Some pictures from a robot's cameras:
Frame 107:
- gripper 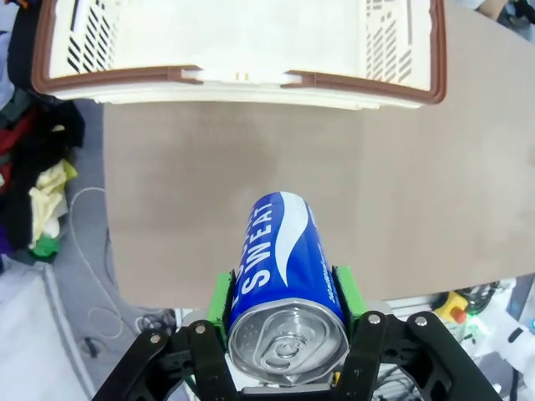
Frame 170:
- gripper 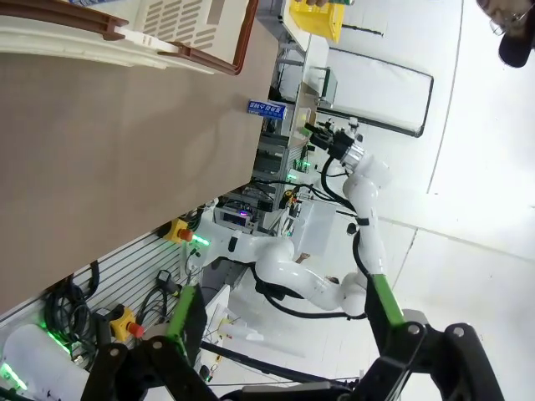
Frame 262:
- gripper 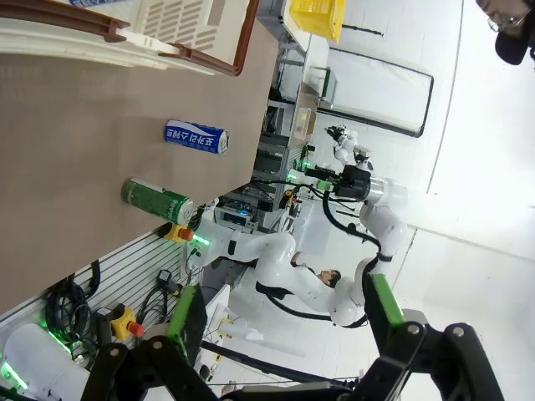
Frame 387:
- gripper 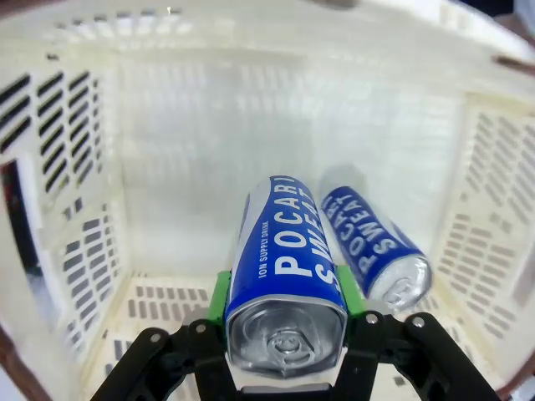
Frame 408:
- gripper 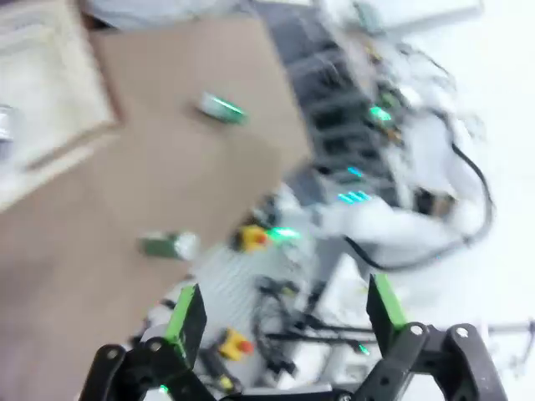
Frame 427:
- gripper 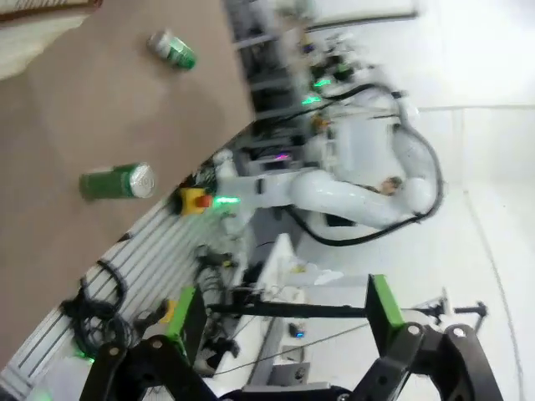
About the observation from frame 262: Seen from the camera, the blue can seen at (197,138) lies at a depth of 58.1 cm.
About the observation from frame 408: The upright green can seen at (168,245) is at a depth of 51.4 cm.
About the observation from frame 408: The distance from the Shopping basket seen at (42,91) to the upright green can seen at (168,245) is 33.3 cm.
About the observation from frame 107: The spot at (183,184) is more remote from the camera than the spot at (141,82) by 22.7 cm.
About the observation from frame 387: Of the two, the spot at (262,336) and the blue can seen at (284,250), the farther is the blue can seen at (284,250).
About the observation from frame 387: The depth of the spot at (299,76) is 25.2 cm.
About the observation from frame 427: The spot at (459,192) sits 400.9 cm from the camera.
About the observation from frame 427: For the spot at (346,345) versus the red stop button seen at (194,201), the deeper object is the spot at (346,345).
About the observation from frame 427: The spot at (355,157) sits 396.0 cm from the camera.
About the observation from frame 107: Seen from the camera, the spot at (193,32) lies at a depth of 38.2 cm.
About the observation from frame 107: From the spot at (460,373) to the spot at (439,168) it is 49.7 cm.
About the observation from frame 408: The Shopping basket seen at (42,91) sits 32.6 cm from the camera.
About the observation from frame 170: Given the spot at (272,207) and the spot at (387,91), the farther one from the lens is the spot at (387,91).
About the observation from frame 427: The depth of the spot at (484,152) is 379.1 cm.
